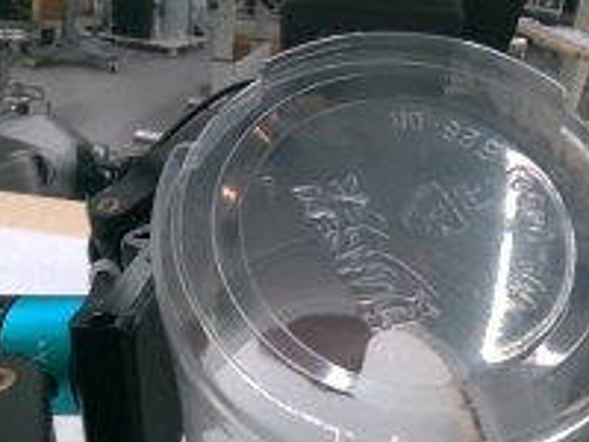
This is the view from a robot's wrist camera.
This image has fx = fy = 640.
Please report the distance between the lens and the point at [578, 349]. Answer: around 6.9 centimeters
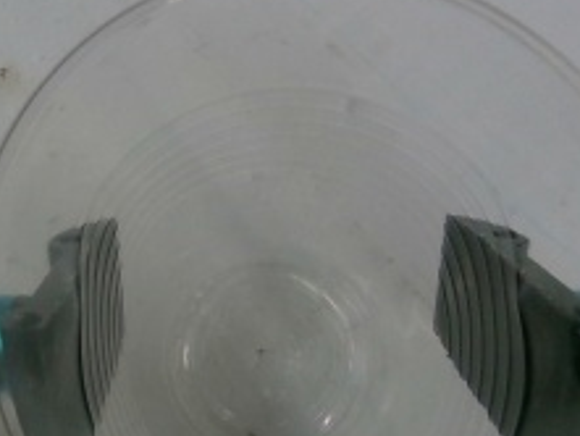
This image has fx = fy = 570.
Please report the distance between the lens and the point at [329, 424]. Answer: around 12.4 centimeters
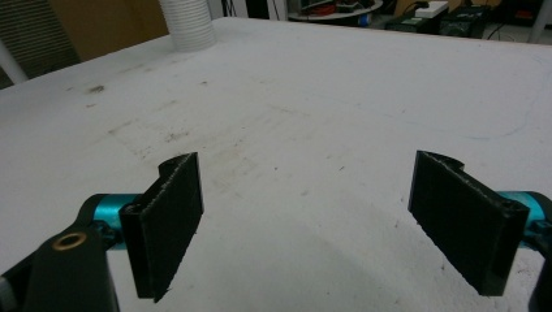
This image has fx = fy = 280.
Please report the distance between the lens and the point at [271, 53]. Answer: around 38.9 centimeters
